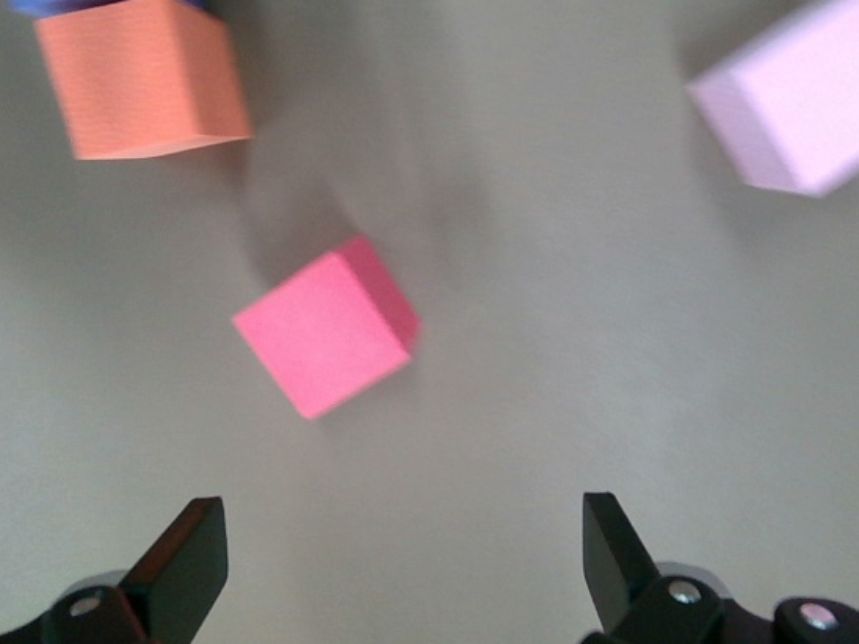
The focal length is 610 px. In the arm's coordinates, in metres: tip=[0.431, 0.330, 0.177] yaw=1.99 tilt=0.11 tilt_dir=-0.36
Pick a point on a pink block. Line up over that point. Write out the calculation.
Pink block: pixel (337, 328)
Going straight down, the gripper lands at: (446, 330)
Offset right in the image ≈ -0.045 m
Offset up in the image ≈ 0.018 m
Image right, in the arm's axes = (cos(yaw), sin(yaw)) = (cos(1.99), sin(1.99)) = (-0.407, 0.913)
Image up, in the arm's axes = (-sin(yaw), cos(yaw)) = (-0.913, -0.407)
Move = offset right · image right + offset up · image up = -0.045 · (-0.407, 0.913) + 0.018 · (-0.913, -0.407) = (0.002, -0.048) m
New position = tip + move = (0.431, 0.330) + (0.002, -0.048) = (0.433, 0.282) m
Length of the move = √(0.002² + (-0.048)²) = 0.048 m
Lined up before moving (within 0.02 m)? 0.048 ≥ 0.02, so no
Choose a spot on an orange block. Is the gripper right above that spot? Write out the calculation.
Orange block: pixel (143, 69)
Going straight down, the gripper lands at: (446, 330)
Offset right in the image ≈ -0.123 m
Offset up in the image ≈ 0.132 m
Image right, in the arm's axes = (cos(yaw), sin(yaw)) = (cos(1.99), sin(1.99)) = (-0.407, 0.913)
Image up, in the arm's axes = (-sin(yaw), cos(yaw)) = (-0.913, -0.407)
Move = offset right · image right + offset up · image up = -0.123 · (-0.407, 0.913) + 0.132 · (-0.913, -0.407) = (-0.070, -0.166) m
New position = tip + move = (0.431, 0.330) + (-0.070, -0.166) = (0.361, 0.164) m
Length of the move = √((-0.070)² + (-0.166)²) = 0.180 m
Lined up (within 0.02 m)? 0.180 ≥ 0.02, so no
